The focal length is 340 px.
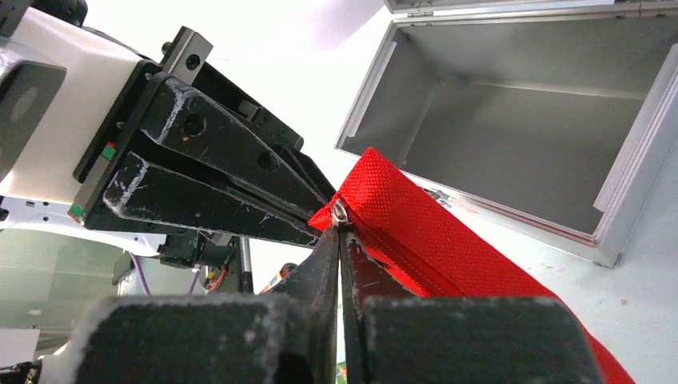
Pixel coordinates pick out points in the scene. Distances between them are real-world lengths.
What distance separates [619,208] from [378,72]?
9.95 inches

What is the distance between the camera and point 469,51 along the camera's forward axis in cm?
36.0

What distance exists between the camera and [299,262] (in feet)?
1.730

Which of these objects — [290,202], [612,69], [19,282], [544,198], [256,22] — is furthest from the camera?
[19,282]

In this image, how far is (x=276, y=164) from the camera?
0.471 feet

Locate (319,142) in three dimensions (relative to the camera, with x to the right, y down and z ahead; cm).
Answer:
(-3.8, -8.5, 58.0)

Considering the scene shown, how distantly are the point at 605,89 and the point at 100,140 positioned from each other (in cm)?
39.1

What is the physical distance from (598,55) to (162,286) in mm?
881

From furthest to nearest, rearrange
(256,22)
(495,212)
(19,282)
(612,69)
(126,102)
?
1. (19,282)
2. (256,22)
3. (612,69)
4. (495,212)
5. (126,102)

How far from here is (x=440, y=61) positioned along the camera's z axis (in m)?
0.405

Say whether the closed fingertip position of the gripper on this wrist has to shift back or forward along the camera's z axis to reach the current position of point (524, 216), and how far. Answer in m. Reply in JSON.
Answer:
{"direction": "forward", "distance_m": 0.079}

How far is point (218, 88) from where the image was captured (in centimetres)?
15.6

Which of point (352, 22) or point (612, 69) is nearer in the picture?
point (612, 69)

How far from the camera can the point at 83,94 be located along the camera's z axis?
0.112 m

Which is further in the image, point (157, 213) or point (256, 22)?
point (256, 22)

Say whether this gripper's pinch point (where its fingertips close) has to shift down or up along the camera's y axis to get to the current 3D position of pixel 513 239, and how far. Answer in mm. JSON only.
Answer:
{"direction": "down", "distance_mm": 28}

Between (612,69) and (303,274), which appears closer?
(303,274)

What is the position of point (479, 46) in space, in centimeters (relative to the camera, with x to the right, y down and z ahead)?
(13.8, -14.8, 34.4)

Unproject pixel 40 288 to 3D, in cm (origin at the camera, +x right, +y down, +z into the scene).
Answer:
(-149.5, 47.1, 168.9)

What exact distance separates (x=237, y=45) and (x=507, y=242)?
57.1 cm

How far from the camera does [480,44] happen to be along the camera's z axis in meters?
0.339

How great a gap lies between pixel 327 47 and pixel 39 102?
60.5 cm

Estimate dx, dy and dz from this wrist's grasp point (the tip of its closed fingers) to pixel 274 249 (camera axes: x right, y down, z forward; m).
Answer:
(-0.112, 0.076, 0.425)

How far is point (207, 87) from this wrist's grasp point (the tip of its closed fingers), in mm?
88

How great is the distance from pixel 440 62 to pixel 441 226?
32.9cm

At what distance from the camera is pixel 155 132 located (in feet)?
0.371

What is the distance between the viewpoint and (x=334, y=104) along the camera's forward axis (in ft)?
1.912
